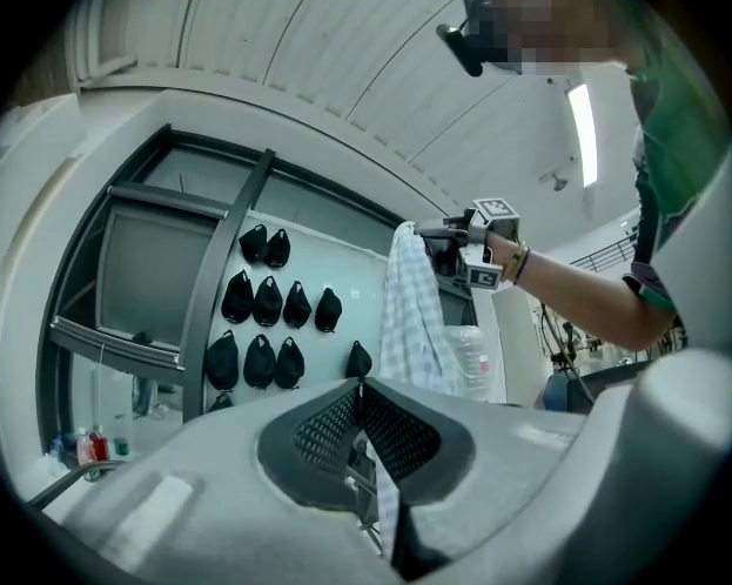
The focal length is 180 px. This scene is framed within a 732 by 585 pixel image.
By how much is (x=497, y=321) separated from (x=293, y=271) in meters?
2.309

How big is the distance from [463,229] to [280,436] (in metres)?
0.342

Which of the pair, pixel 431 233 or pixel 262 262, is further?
pixel 262 262

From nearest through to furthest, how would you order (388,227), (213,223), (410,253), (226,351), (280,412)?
(280,412) → (410,253) → (226,351) → (213,223) → (388,227)

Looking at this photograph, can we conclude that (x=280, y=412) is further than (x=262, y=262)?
No

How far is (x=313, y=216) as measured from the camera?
4.419 ft

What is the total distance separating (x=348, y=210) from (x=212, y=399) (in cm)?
171.5

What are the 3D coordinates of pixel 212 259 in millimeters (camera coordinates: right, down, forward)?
(-733, -157, 682)

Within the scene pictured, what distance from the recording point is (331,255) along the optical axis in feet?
4.063

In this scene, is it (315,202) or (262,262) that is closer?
(262,262)

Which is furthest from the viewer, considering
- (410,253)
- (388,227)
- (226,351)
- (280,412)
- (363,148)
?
(388,227)

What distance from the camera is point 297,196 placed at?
131.5cm

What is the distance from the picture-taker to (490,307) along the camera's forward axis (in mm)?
2015

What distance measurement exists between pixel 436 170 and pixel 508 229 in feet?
6.091

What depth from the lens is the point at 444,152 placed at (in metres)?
1.383

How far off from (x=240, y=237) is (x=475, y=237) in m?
1.073

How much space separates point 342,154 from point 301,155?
32.9 centimetres

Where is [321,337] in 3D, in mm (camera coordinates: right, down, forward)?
(-263, 268, 1016)

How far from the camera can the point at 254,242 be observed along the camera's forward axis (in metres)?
0.854

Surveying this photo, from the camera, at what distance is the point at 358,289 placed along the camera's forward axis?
4.210 feet

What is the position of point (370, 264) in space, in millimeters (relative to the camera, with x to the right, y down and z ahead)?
(38, -226, 1431)

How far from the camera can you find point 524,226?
2256 millimetres

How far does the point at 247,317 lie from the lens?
2.653 feet
